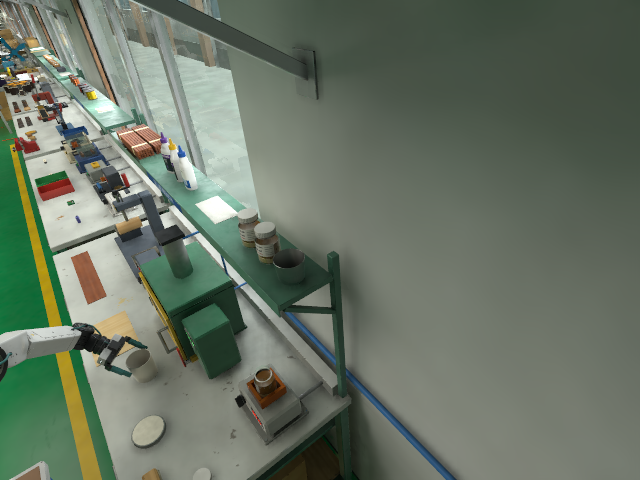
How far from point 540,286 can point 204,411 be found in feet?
3.97

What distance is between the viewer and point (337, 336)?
116.7cm

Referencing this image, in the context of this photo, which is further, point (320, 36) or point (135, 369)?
point (135, 369)

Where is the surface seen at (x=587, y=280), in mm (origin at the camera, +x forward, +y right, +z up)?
(533, 375, -57)

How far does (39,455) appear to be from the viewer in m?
2.14

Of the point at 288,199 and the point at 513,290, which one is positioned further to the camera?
the point at 288,199

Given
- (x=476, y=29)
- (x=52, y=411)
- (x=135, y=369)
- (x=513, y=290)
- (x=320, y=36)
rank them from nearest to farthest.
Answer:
(x=476, y=29), (x=513, y=290), (x=320, y=36), (x=135, y=369), (x=52, y=411)

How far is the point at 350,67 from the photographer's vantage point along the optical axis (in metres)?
0.73

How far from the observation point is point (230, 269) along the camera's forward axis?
75.51 inches

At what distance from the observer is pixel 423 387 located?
3.301 feet

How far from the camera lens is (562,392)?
647 mm

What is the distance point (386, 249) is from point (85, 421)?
7.736 ft

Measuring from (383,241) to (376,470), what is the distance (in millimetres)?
1186

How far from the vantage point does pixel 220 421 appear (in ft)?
4.37

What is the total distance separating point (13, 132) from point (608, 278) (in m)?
9.18

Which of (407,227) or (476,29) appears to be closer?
(476,29)

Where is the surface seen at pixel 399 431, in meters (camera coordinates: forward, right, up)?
(1.179, 0.246, -0.593)

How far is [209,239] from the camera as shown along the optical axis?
1233mm

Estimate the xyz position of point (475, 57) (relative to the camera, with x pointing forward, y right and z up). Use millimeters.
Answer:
(530, 217, 254)

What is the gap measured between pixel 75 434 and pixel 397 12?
270.1 cm

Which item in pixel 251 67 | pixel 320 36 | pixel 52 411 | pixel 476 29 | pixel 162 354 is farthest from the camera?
pixel 52 411

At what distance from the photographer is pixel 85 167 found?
305.1 centimetres

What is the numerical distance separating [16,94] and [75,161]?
368.9 centimetres
